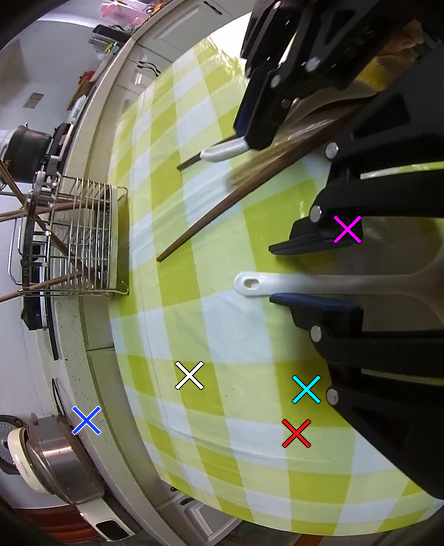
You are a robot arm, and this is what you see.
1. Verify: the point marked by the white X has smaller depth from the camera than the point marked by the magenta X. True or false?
false
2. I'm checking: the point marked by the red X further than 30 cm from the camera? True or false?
false
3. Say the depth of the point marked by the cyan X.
12.0 cm
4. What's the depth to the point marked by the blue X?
20.1 cm
